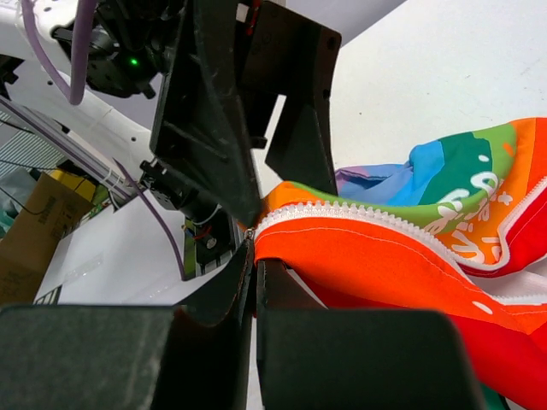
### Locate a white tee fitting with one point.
White tee fitting not found

### Distance between the spot at (179, 292) and the spot at (24, 72) please
[cm]
Approximately 35.3 centimeters

### How far is the white zipper teeth @ (342, 213) from me, looking through this camera in cm?
Approximately 13.0 centimeters

